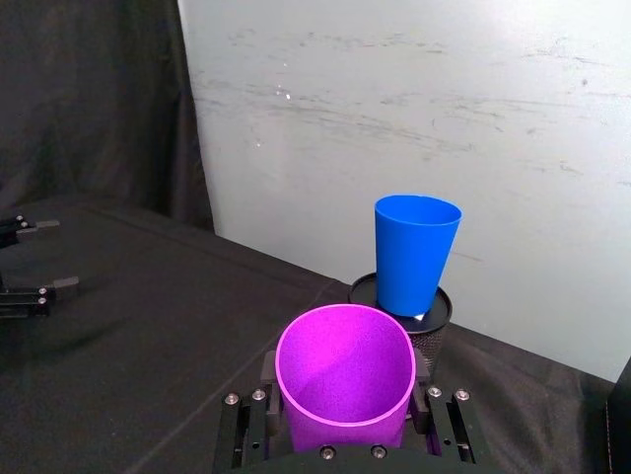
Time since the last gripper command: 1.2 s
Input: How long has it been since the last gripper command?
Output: It has been 1.2 s since the last gripper command.
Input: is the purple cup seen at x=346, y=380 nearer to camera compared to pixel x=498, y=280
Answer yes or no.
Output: Yes.
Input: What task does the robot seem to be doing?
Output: It seems to be moving a cup held in its gripper, perhaps to stack it with another cup.
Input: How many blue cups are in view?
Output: There is one blue cup.
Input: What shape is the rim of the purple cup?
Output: The rim of the purple cup is round.
